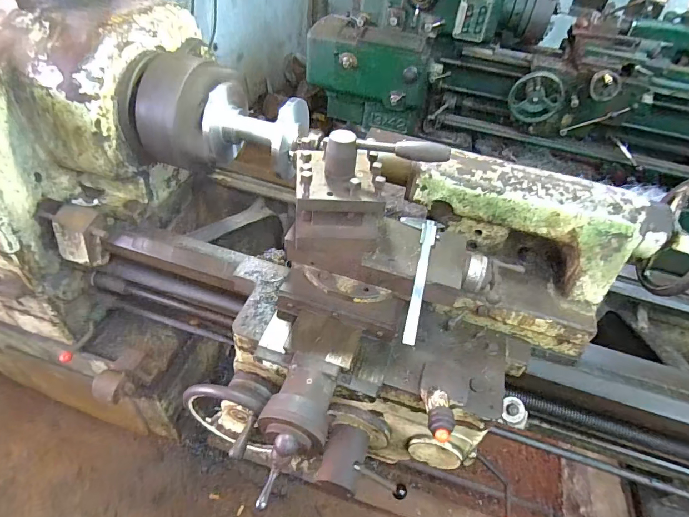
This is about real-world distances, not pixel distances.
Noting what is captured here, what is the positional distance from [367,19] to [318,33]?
0.294m

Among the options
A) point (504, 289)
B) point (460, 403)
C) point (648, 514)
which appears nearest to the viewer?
point (460, 403)

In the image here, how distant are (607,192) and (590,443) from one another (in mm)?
580

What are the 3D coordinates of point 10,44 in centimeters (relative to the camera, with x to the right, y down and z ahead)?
(-60.1, -38.5, 72.8)

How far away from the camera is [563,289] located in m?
0.777

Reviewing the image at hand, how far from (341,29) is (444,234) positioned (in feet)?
5.183

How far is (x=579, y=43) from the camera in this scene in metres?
1.818

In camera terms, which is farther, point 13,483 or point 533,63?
point 533,63

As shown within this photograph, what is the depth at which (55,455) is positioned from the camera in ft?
4.524

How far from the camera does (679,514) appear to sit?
982mm

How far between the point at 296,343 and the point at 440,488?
3.446 ft

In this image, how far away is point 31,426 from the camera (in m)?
1.419

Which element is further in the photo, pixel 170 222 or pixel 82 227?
pixel 170 222

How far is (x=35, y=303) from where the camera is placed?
97.0 centimetres

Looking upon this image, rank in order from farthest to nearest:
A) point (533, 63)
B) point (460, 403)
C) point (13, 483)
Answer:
point (533, 63) > point (13, 483) > point (460, 403)

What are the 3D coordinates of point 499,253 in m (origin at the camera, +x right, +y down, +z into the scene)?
(0.327, -0.011, 0.853)

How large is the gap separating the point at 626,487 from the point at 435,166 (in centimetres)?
102.4

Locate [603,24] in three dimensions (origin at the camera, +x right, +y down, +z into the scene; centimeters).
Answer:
(113.2, -102.0, 176.7)

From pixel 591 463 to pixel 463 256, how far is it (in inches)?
25.45

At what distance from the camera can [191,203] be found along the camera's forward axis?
3.723ft

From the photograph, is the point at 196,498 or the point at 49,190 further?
the point at 196,498

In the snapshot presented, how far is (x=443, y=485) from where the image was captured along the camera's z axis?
141.0 centimetres

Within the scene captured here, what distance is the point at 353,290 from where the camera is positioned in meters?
0.718
